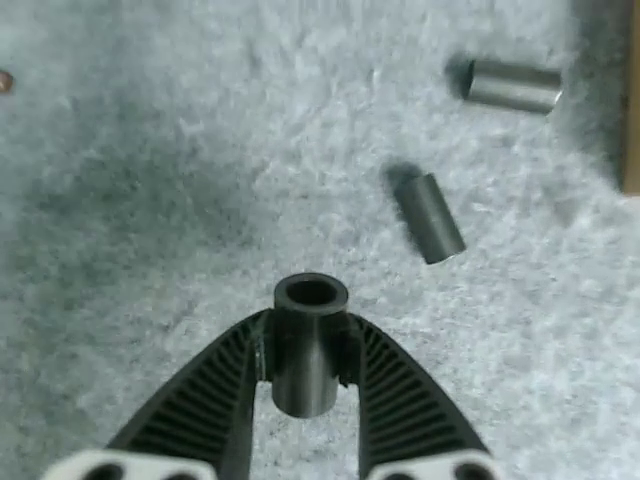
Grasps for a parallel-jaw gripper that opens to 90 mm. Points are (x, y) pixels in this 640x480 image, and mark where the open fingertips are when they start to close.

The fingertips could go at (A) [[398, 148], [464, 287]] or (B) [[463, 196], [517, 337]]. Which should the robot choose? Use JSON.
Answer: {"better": "A", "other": "slips"}

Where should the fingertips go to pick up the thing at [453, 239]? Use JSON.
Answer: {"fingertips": [[384, 238], [471, 200]]}

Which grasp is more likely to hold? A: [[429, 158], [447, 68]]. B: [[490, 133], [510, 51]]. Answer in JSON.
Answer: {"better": "B", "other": "slips"}

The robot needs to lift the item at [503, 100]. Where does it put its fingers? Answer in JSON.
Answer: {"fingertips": [[495, 138], [515, 47]]}

